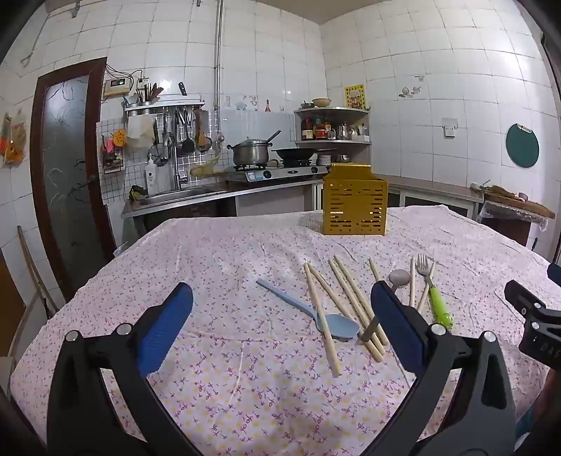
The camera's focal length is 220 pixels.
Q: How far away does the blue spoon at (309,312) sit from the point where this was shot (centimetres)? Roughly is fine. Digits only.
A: 25
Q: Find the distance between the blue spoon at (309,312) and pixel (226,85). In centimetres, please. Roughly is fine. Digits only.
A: 181
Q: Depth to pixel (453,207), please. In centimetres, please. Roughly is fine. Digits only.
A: 99
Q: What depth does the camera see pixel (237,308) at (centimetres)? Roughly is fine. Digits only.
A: 26
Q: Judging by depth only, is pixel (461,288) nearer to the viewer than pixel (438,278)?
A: yes
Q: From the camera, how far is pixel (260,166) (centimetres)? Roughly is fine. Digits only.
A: 141
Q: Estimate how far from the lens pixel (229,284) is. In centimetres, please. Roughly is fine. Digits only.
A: 32
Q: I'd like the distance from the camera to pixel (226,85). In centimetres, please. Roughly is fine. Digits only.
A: 147
